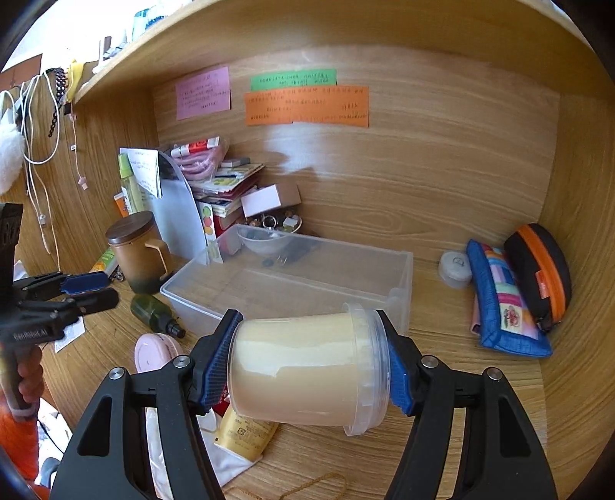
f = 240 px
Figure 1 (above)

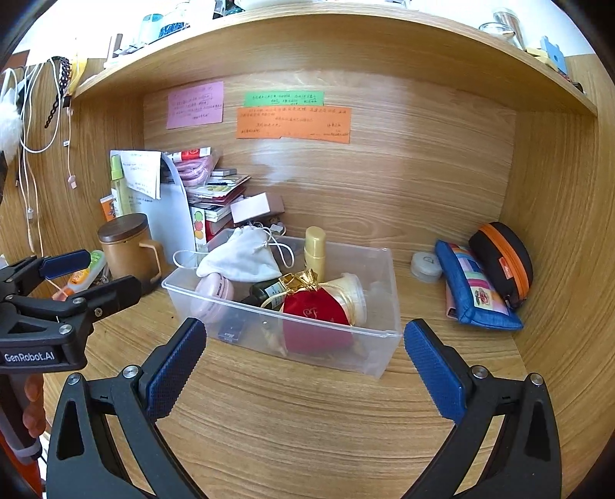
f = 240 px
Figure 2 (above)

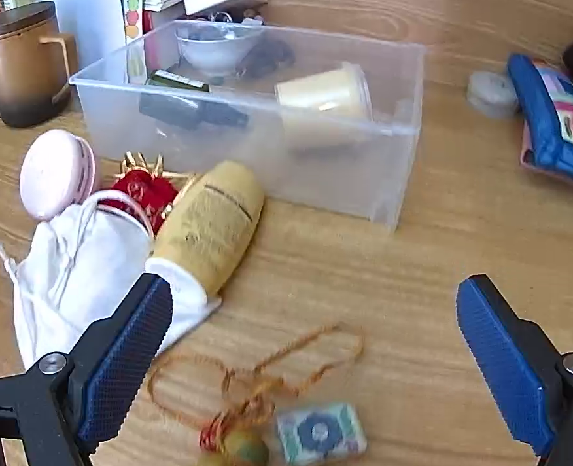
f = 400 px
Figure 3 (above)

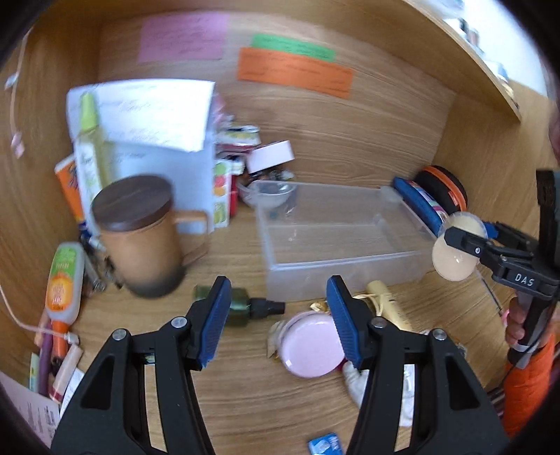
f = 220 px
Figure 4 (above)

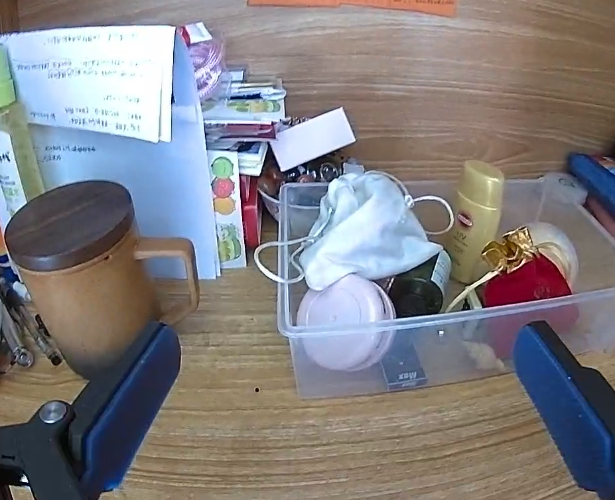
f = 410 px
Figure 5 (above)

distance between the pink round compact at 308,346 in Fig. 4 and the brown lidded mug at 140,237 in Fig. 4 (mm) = 168
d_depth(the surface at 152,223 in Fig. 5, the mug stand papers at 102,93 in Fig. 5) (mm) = 102
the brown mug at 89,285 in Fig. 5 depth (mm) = 206
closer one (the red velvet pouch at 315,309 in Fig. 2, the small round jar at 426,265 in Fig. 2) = red velvet pouch
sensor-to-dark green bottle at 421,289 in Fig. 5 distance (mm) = 280
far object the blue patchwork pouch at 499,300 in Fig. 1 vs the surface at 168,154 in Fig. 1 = surface at 168,154 in Fig. 1
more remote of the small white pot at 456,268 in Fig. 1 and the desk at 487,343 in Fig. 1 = small white pot
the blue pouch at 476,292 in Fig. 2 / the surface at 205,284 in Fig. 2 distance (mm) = 357
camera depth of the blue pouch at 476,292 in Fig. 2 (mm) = 259
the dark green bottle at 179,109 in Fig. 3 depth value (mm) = 249
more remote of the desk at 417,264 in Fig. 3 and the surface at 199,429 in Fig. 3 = desk at 417,264 in Fig. 3
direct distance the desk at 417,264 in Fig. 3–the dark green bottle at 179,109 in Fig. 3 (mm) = 181
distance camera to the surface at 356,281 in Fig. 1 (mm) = 317
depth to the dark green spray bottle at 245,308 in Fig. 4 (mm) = 182
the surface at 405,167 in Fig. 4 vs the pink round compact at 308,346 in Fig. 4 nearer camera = pink round compact at 308,346 in Fig. 4
